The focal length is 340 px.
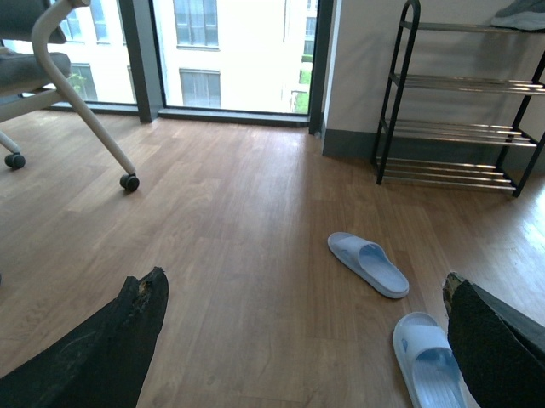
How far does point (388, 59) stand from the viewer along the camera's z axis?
1.146m

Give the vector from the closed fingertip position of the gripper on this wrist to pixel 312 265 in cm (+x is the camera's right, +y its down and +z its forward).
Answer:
(8.8, 11.7, 72.5)

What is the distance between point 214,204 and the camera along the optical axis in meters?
1.050

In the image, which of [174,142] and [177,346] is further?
[174,142]

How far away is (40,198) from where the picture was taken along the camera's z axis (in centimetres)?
106.2

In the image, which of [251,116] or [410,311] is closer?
[410,311]

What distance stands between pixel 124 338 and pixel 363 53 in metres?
1.254

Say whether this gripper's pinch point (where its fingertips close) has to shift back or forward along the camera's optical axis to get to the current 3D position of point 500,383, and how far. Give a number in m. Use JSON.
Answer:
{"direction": "back", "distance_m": 0.025}

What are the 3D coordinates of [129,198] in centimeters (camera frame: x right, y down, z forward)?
(-45.3, -3.3, 107.2)

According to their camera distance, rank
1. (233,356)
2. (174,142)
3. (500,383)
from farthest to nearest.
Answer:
(174,142), (233,356), (500,383)

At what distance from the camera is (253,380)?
1.926ft

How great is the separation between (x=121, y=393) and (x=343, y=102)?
127.5 cm

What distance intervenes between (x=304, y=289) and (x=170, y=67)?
1.460 m

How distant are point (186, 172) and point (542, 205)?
1186 mm

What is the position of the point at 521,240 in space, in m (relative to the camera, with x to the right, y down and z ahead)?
(0.680, 0.086, 0.916)

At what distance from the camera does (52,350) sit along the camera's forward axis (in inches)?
2.53

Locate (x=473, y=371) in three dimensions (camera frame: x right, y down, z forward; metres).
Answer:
(0.051, 0.041, 0.085)

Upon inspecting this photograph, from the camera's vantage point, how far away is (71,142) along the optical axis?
57.60 inches

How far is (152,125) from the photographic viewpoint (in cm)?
166.0

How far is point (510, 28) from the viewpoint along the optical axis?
3.104 ft

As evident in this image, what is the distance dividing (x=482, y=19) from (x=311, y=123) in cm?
72.2

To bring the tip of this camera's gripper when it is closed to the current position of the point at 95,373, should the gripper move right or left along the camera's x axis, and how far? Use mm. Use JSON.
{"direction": "left", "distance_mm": 43}

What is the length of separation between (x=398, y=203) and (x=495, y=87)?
0.461 metres

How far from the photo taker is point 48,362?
63 mm

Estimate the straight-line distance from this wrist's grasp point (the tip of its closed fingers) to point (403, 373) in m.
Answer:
0.585

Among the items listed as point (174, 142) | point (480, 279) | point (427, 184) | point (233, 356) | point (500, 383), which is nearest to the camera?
point (500, 383)

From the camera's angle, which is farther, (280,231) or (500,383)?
(280,231)
